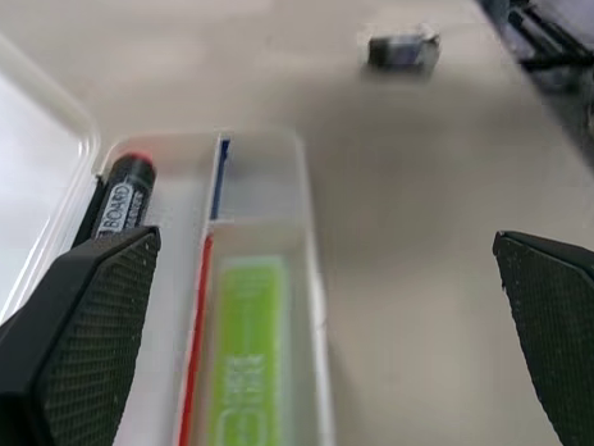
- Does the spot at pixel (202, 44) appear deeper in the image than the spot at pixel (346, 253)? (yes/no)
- Yes.
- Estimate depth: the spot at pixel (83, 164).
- 209 mm.
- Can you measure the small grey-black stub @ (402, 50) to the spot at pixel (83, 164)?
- 184 mm.
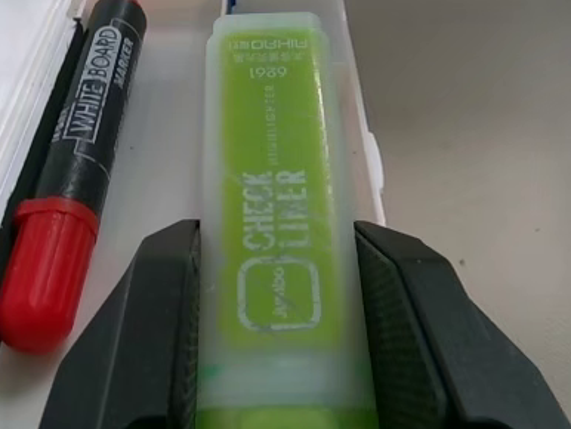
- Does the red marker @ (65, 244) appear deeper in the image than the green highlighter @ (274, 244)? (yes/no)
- Yes.
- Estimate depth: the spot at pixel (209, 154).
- 99 mm.
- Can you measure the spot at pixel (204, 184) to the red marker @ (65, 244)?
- 43 mm.
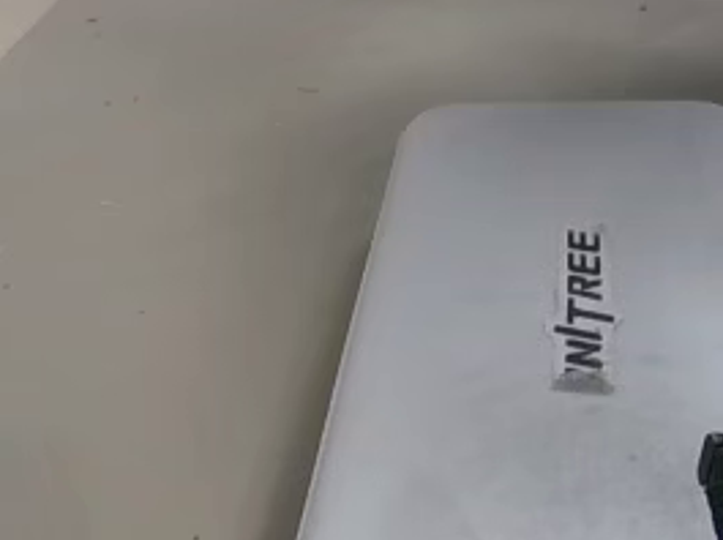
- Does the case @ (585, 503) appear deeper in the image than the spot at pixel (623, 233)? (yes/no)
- No.
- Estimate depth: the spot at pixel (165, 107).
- 343 mm.
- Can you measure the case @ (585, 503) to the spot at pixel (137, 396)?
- 103 mm.
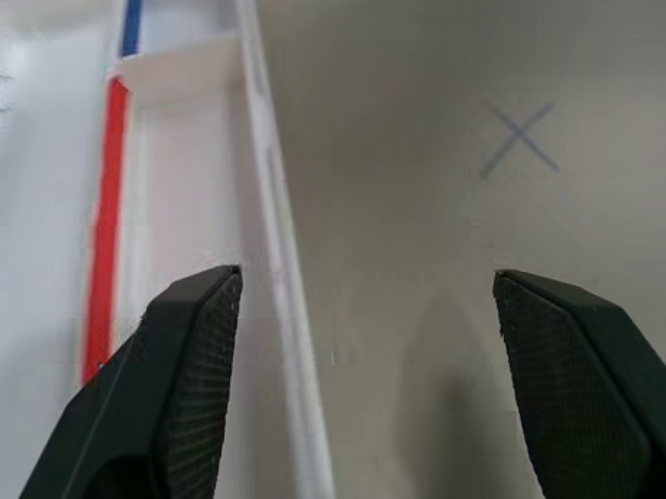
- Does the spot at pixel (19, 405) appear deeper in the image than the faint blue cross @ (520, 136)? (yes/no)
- No.
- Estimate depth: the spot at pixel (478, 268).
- 130 mm.
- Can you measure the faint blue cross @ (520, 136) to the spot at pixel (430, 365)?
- 68 mm.
